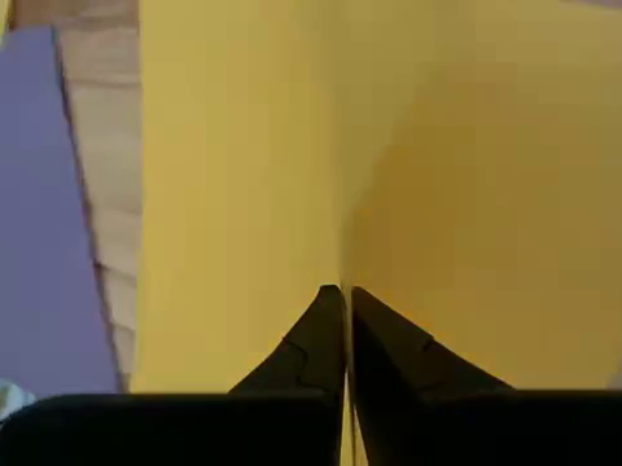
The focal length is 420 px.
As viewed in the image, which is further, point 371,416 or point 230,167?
point 230,167

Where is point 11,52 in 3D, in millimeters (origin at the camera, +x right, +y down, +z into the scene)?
(-201, -121, 278)

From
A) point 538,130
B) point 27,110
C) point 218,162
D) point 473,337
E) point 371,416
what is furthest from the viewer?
point 27,110

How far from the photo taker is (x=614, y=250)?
142 mm

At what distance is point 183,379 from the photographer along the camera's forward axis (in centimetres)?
28.2

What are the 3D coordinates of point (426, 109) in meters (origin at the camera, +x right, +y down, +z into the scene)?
(0.043, -0.046, 0.157)

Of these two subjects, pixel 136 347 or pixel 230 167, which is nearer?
pixel 230 167

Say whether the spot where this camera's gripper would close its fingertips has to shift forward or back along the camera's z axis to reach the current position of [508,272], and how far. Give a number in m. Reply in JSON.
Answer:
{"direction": "forward", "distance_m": 0.051}

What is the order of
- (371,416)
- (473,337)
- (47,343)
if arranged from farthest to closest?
(47,343) > (473,337) > (371,416)

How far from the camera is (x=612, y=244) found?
0.142 meters

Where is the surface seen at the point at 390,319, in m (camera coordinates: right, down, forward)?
(0.016, 0.017, 0.084)

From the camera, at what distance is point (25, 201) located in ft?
1.061

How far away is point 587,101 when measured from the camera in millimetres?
133

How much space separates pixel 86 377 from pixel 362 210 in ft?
1.014

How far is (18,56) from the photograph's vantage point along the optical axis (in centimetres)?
27.6

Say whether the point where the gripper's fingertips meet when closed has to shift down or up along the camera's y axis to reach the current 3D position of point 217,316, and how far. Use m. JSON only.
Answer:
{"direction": "down", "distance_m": 0.030}

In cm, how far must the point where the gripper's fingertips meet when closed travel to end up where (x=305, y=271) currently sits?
10.0

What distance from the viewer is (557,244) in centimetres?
14.9

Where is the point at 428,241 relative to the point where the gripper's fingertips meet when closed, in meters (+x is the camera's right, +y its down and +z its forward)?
(0.038, -0.015, 0.063)

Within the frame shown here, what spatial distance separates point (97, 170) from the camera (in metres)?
0.270

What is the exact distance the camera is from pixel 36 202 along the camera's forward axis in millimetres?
316

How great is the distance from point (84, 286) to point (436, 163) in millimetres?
278

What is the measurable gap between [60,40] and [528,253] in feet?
0.924

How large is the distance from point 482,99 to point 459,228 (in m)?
0.048

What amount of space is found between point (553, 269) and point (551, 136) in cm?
4.8

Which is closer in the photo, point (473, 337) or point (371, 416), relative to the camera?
point (371, 416)

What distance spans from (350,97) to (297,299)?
10.2 cm
